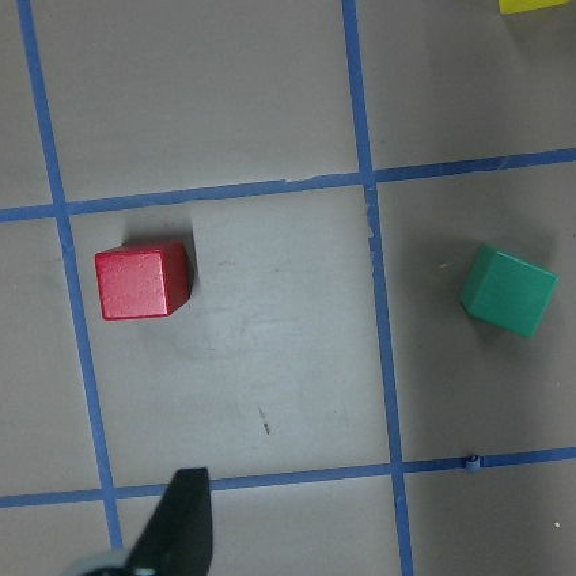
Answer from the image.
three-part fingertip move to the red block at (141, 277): 0.159 meters left, then 0.009 meters up, then 0.287 meters forward.
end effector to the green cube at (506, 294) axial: 0.282 meters.
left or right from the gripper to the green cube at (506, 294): Right.
